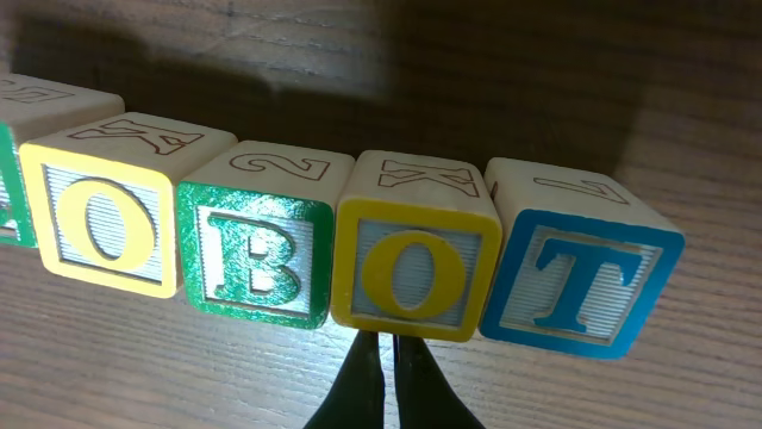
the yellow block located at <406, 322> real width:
3 cm
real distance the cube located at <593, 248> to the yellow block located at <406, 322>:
4 cm
